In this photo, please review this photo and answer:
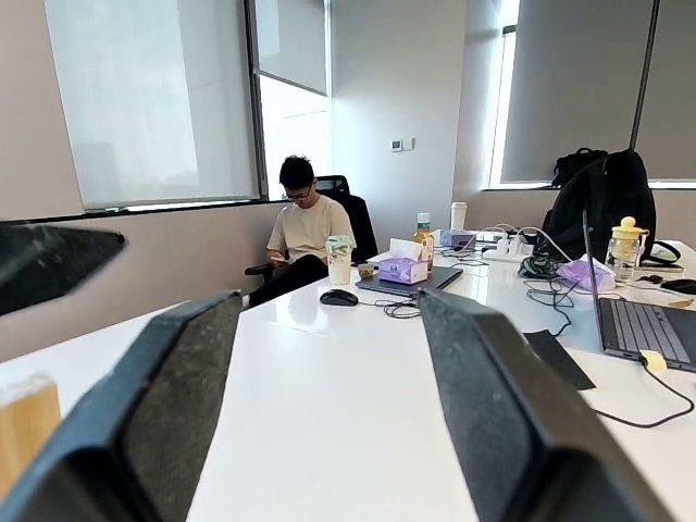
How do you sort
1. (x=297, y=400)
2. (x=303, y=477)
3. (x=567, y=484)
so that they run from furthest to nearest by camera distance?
(x=297, y=400) > (x=303, y=477) > (x=567, y=484)

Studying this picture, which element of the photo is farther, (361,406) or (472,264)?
(472,264)

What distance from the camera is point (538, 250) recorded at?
104.8 centimetres

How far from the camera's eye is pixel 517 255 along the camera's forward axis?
123.8cm

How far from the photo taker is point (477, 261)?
1216 millimetres

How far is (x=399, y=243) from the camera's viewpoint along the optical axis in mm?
973

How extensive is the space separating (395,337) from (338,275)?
13.36 inches

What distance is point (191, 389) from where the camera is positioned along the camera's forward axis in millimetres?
70

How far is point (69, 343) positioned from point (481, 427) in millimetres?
857

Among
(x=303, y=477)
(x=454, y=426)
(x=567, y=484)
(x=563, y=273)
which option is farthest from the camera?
(x=563, y=273)

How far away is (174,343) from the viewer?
0.216ft

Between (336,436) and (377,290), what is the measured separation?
0.555 m

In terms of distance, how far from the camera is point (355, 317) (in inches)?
30.62

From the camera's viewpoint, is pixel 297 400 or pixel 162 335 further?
pixel 297 400

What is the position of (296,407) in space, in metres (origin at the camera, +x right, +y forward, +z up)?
(-0.066, 0.472, -0.182)

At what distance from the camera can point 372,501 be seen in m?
0.329

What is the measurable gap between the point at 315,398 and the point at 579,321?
600mm

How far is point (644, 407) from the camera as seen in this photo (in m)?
0.453

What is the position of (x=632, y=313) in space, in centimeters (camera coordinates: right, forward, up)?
(63.2, 71.8, -7.4)

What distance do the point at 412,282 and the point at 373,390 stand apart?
485 mm

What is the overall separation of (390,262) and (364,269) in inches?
4.18

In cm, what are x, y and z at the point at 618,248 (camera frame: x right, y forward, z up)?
(77.7, 93.0, 8.8)

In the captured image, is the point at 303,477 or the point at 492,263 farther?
the point at 492,263
